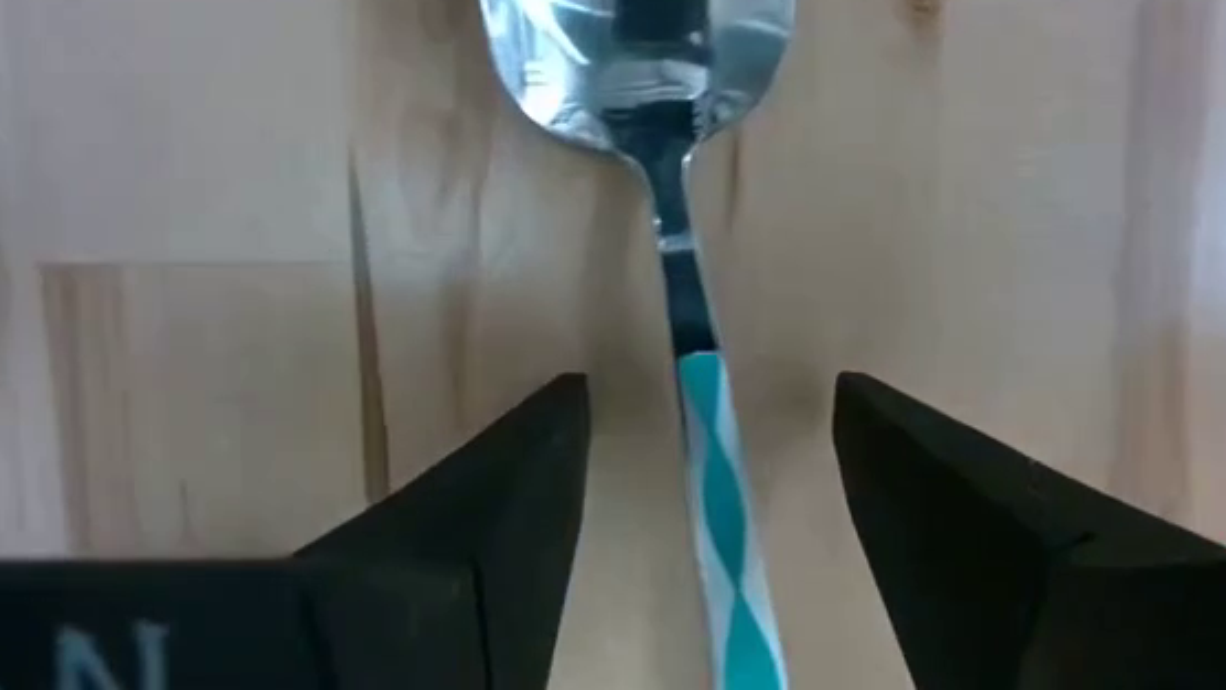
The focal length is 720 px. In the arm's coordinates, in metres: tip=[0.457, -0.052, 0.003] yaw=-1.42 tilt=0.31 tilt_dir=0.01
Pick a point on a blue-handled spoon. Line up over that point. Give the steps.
Blue-handled spoon: at (669, 228)
Going straight down, the gripper lands at: (729, 407)
Offset right in the picture ~ -0.009 m
Offset up in the picture ~ 0.028 m
Picture right, in the arm's axes = (cos(yaw), sin(yaw)) = (cos(-1.42), sin(-1.42)) = (0.150, -0.989)
Picture up, in the arm's axes = (-sin(yaw), cos(yaw)) = (0.989, 0.150)
Move = offset right * picture right + offset up * picture up = -0.009 * (0.150, -0.989) + 0.028 * (0.989, 0.150) = (0.026, 0.013) m
Goal = tip + move = (0.457, -0.052) + (0.026, 0.013) = (0.483, -0.039) m
Distance to move = sqrt(0.026**2 + 0.013**2) = 0.029 m
Lined up before the move (within 0.02 m)? 0.029 >= 0.02, so no
